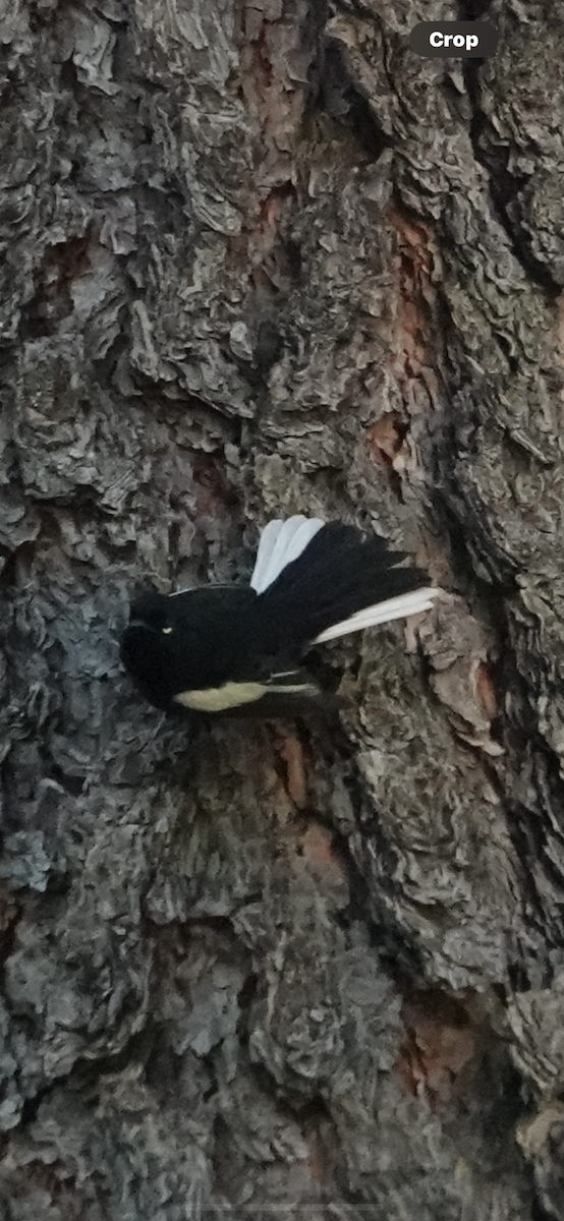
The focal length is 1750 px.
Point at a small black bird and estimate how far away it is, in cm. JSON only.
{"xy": [268, 619], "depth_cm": 69.2}
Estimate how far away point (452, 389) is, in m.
0.73
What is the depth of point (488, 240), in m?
0.72
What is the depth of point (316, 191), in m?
0.72
